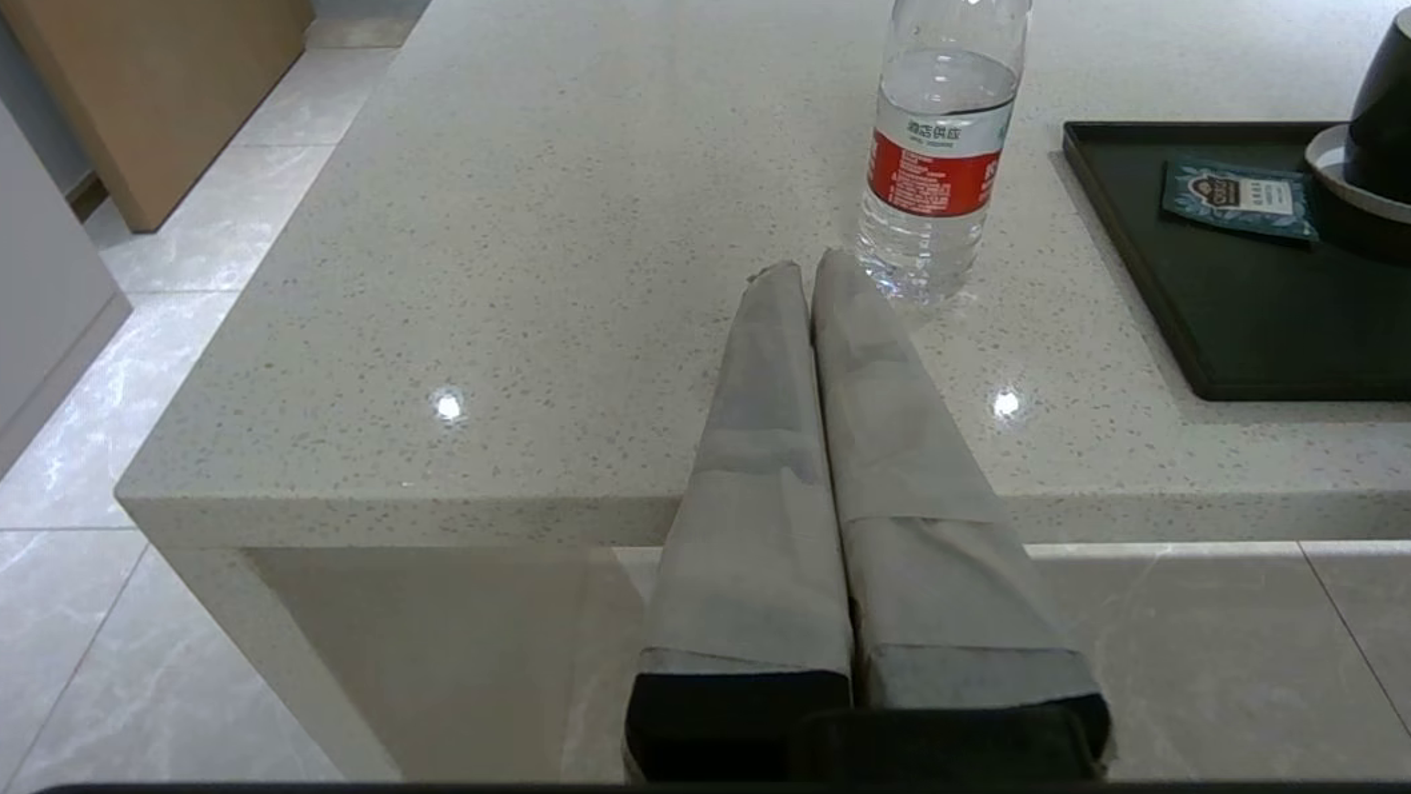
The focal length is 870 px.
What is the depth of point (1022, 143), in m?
0.583
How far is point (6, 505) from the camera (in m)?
1.361
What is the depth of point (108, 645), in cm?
119.2
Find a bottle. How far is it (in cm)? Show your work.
Position in the image: (944, 90)
Opposite edges: (880, 65), (1017, 92)
Span in the image = sqrt((1017 - 880)**2 + (92 - 65)**2) = 140 px
Actual span ~ 6.2 cm
Depth = focal length * actual span / span in the image = 870 * 6.2 / 140 = 38.5 cm
